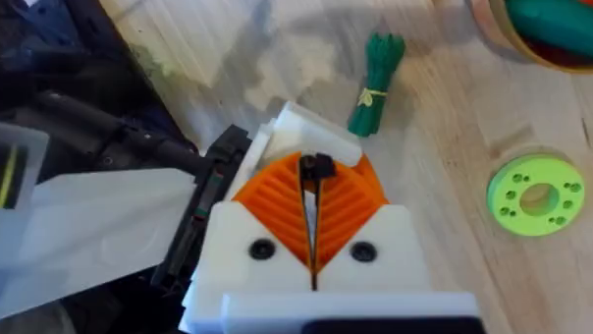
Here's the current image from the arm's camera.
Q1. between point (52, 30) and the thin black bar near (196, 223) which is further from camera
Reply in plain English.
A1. Probably point (52, 30).

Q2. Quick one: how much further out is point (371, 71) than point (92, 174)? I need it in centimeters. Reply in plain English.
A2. About 17.1 centimetres.

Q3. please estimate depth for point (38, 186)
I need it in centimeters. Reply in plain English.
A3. The camera is 14.5 centimetres from point (38, 186).

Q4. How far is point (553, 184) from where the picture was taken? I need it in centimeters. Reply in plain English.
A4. Estimated at 35.4 centimetres.

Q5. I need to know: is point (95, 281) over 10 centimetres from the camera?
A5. Yes

